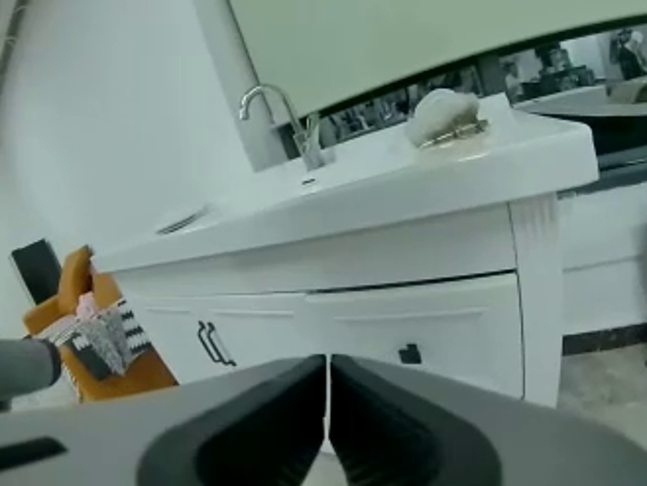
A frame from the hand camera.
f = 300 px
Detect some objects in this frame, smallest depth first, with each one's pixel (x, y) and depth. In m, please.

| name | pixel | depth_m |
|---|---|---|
| white vanity cabinet | [469, 331] | 0.354 |
| silver faucet | [305, 136] | 0.799 |
| orange chair | [148, 372] | 1.041 |
| striped cloth | [61, 325] | 1.615 |

